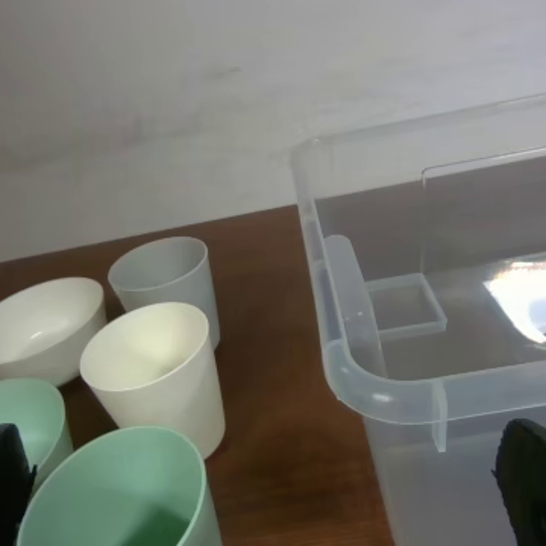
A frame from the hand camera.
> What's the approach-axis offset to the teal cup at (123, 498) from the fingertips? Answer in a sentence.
The approach-axis offset between the TCP and the teal cup at (123, 498) is 9.4 centimeters.
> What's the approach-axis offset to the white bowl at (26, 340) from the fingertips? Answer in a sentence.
The approach-axis offset between the TCP and the white bowl at (26, 340) is 30.6 centimeters.
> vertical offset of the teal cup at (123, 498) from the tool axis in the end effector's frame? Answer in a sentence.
The up/down move of the end effector in its own frame that lines it up with the teal cup at (123, 498) is 12.9 centimeters down.
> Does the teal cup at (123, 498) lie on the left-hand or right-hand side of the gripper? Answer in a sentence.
With respect to the fingers, the teal cup at (123, 498) is located on the left.
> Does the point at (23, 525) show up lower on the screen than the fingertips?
Yep.
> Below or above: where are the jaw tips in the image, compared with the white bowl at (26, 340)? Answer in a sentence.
In the image, the jaw tips are below the white bowl at (26, 340).
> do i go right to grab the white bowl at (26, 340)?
Nope
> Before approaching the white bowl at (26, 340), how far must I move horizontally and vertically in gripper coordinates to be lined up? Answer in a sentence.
Aligning the claw with the white bowl at (26, 340) in gripper coordinates takes 22.3 centimeters left and 18.0 centimeters down.
